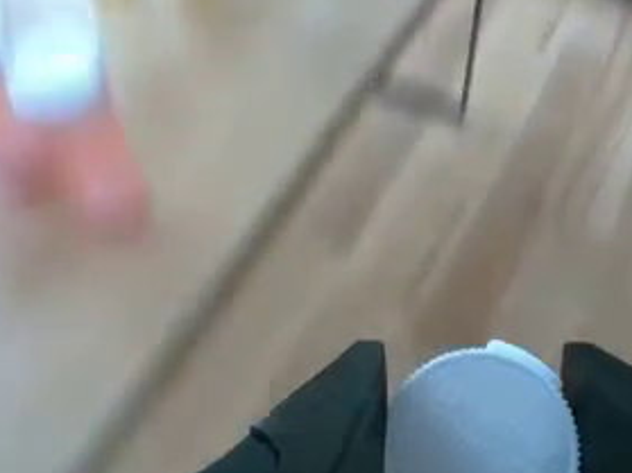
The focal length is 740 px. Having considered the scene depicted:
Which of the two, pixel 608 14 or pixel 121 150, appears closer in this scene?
pixel 121 150

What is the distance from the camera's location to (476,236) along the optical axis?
1.397ft

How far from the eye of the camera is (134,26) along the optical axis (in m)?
0.32

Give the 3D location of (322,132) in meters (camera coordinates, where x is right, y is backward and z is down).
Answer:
(0.003, -0.279, -0.039)

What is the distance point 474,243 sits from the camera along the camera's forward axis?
16.63 inches

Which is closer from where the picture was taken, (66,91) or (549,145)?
(66,91)

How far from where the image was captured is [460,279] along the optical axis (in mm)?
407

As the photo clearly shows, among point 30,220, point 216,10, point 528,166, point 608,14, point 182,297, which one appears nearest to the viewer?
point 182,297

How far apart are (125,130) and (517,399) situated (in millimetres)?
224

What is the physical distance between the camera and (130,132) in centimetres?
28.4

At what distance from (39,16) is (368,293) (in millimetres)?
205

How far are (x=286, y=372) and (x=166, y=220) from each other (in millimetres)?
148

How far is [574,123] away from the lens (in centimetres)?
47.9

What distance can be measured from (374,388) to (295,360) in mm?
300

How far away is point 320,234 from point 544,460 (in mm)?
347

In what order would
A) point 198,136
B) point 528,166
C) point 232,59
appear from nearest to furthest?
point 198,136 → point 232,59 → point 528,166

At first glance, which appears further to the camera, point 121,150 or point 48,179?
point 48,179

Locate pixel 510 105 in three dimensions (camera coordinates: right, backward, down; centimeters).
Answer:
(13.4, -49.3, -9.0)

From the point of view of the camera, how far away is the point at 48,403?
0.717ft

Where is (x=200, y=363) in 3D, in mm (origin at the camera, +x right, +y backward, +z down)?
(-58, -387, 65)

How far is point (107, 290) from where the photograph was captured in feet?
0.79

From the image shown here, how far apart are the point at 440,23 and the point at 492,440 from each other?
50.3 cm

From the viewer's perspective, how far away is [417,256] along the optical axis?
419 mm
